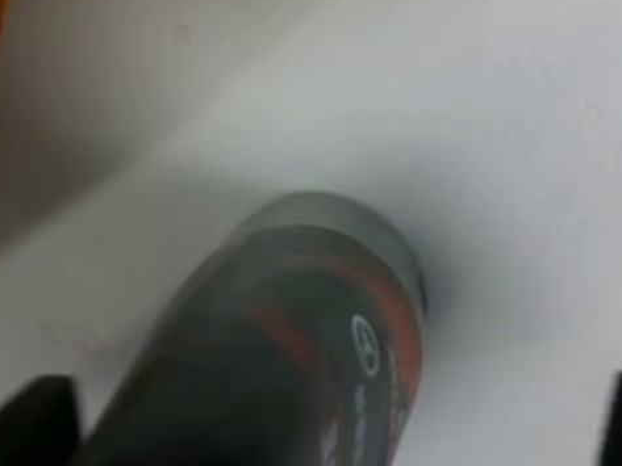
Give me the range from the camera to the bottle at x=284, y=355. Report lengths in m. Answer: Around 0.091 m
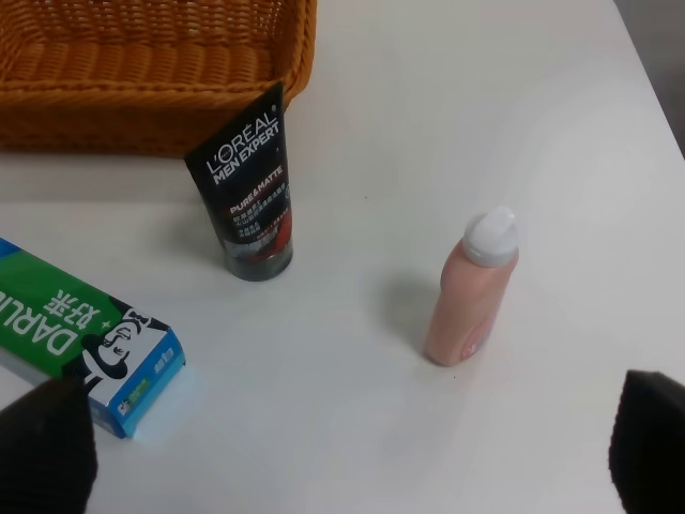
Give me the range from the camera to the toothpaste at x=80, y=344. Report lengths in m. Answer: Around 0.364 m
